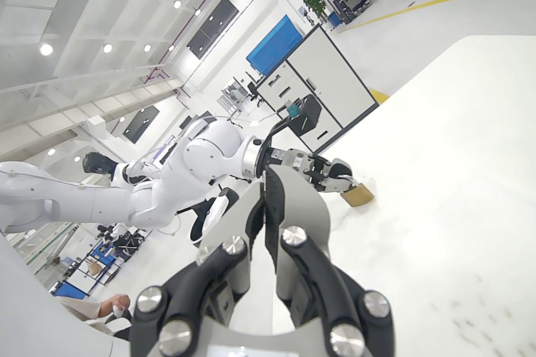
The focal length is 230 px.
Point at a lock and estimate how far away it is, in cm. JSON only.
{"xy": [357, 195], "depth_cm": 38.6}
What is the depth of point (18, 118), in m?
4.17
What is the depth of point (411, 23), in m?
2.69
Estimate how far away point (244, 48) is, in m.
5.90
